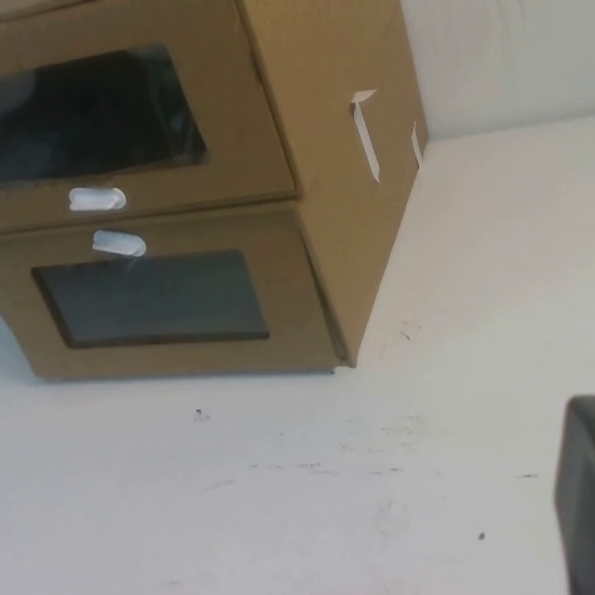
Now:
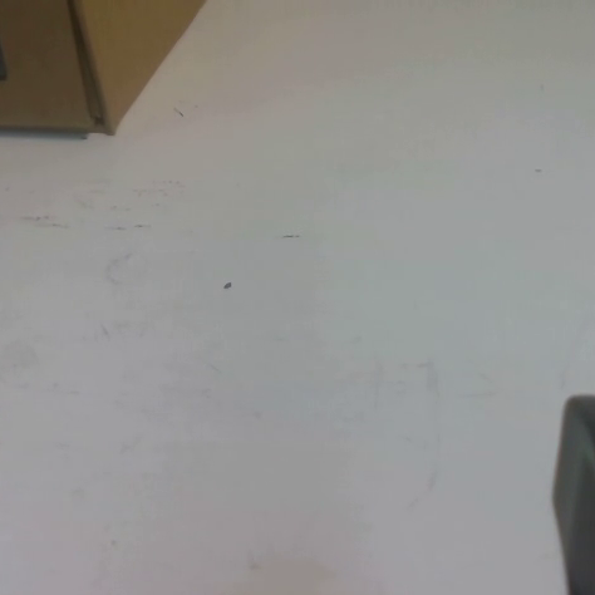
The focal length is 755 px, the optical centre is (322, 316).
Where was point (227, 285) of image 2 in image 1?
[481, 536]
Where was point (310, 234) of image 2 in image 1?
[547, 472]
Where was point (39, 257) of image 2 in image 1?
[319, 508]
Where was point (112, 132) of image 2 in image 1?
[354, 365]
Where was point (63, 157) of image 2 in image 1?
[319, 395]
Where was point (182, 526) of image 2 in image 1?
out of view
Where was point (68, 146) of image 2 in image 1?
[321, 382]
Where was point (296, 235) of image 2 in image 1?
[534, 474]
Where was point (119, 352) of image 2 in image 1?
out of view
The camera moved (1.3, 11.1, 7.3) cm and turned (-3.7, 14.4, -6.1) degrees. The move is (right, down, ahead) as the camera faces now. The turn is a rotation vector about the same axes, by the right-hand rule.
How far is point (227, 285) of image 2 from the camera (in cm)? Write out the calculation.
Same point in image 1: (481, 536)
Lens distortion: small
Corrected for the turn = (481, 536) rotated by (3.7, -14.4, 6.1) degrees = (267, 486)
Disparity in y = 486 - 285 = 201 px
Pixels from centre = 486 - 316 = 170 px
Depth = (focal length * move down - pixels from centre * move ahead) / disparity = (755 * 11.1 - 170 * 7.3) / 201 = (8380.5 - 1241) / 201 = 7139.5 / 201 = 35.5 cm
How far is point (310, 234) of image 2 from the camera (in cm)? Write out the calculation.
Same point in image 1: (547, 472)
Lens distortion: small
Corrected for the turn = (547, 472) rotated by (3.7, -14.4, 6.1) degrees = (336, 429)
Disparity in y = 429 - 234 = 195 px
Pixels from centre = 429 - 316 = 113 px
Depth = (focal length * move down - pixels from centre * move ahead) / disparity = (755 * 11.1 - 113 * 7.3) / 195 = (8380.5 - 824.9) / 195 = 7555.6 / 195 = 38.7 cm
